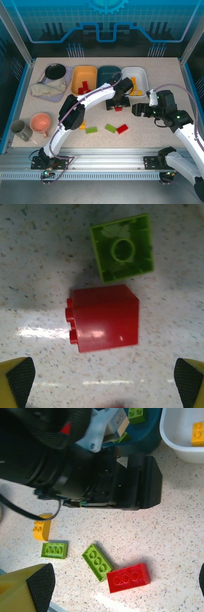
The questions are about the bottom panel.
### sideways + vertical offset from gripper axis to the red oblong brick at (128, 577)
Round it. Say it as you would aloud.
right zero inches, down six inches

### How far should the end effector advance along its axis to be level with the red oblong brick at (128, 577)? Round it. Say it as you would aloud.
five inches

### What's the horizontal offset of the yellow brick at (41, 528) from the tool tip in this view? Round it. Say it as you would aloud.
left seven inches

